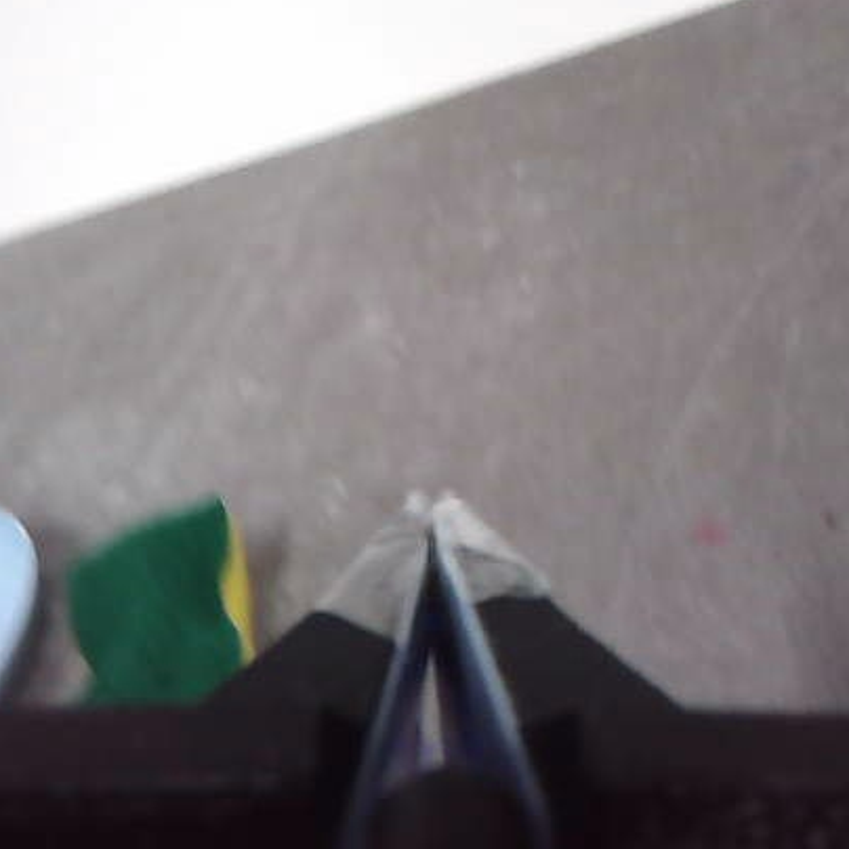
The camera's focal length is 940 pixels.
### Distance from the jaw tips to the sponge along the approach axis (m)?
0.164 meters.

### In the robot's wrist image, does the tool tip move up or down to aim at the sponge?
Down.

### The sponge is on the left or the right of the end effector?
Left.

